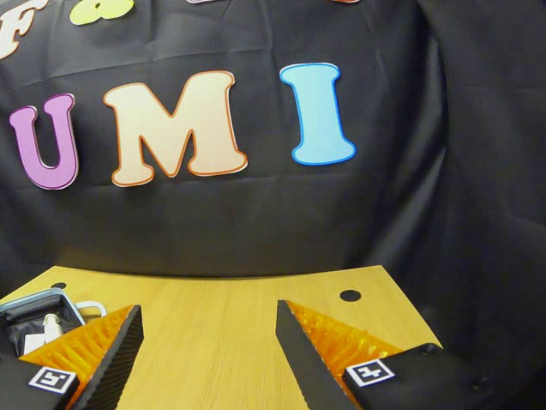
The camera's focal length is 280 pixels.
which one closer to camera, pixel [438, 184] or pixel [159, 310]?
pixel [159, 310]
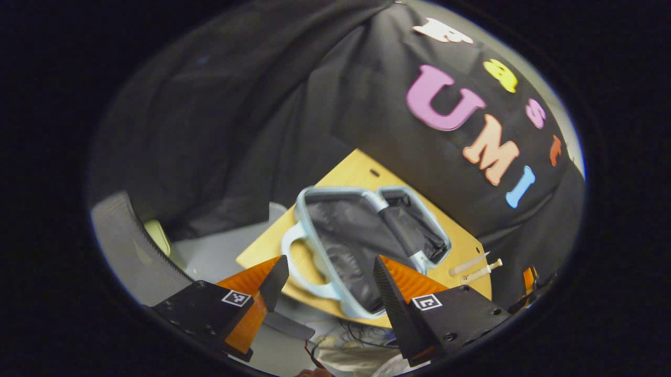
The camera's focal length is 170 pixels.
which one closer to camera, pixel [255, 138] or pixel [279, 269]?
pixel [279, 269]
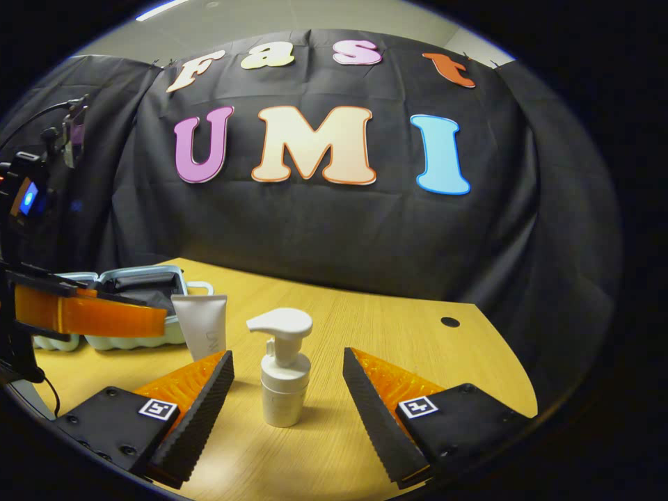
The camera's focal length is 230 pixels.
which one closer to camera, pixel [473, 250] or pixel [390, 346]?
pixel [390, 346]
